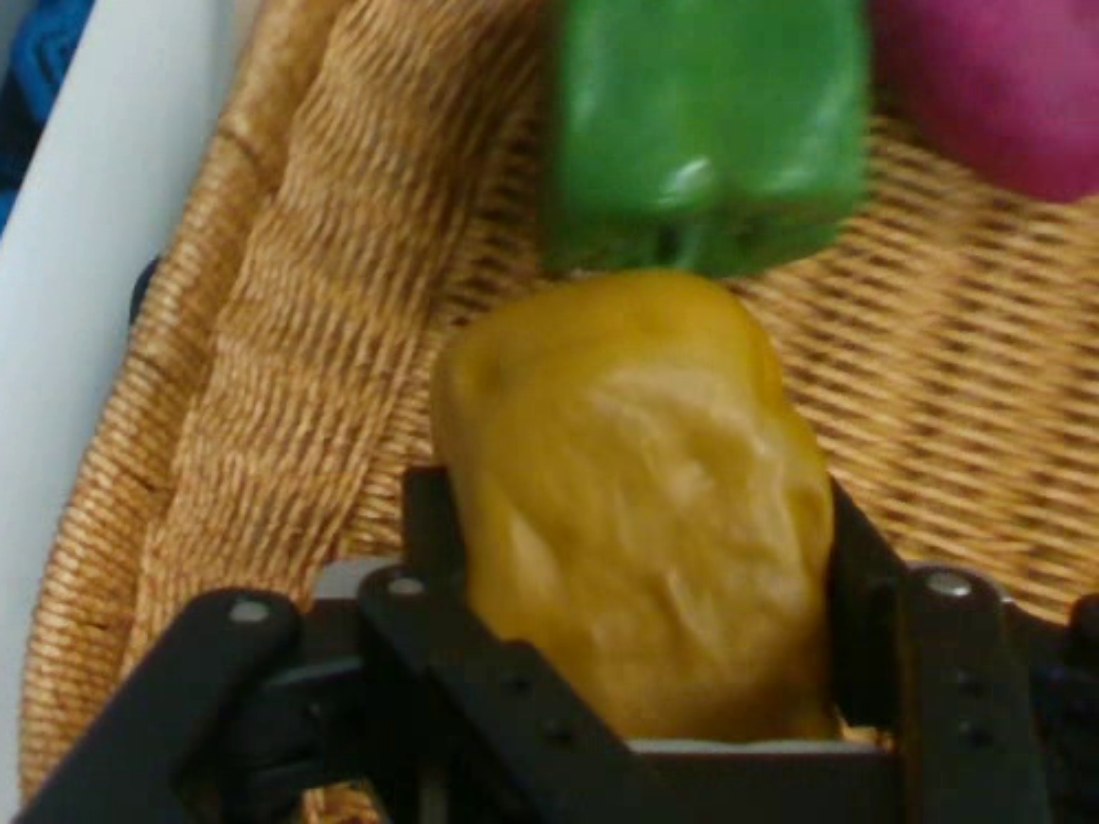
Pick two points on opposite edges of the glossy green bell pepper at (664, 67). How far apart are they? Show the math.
Actual size ≈ 6.1 cm
Edge pixels: (551, 64), (868, 74)
Size in the image = sqrt((868 - 551)^2 + (74 - 64)^2) = 317 px
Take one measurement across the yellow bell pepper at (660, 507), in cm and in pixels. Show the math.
Actual size ≈ 4.3 cm
Edge pixels: (456, 516), (832, 501)
Size in the image = sqrt((832 - 456)^2 + (516 - 501)^2) = 376 px
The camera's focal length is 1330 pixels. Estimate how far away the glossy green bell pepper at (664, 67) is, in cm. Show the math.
Distance = focal length * actual size / size in the image = 1330 * 6.1 / 317 = 25.6 cm
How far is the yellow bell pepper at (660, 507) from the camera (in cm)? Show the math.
Distance = focal length * actual size / size in the image = 1330 * 4.3 / 376 = 15.2 cm
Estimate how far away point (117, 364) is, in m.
0.341
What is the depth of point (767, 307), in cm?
30.8
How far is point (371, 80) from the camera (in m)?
0.299
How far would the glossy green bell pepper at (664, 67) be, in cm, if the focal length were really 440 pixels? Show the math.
Distance = focal length * actual size / size in the image = 440 * 6.1 / 317 = 8.5 cm
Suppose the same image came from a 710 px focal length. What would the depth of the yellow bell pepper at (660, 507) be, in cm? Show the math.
Distance = focal length * actual size / size in the image = 710 * 4.3 / 376 = 8.1 cm
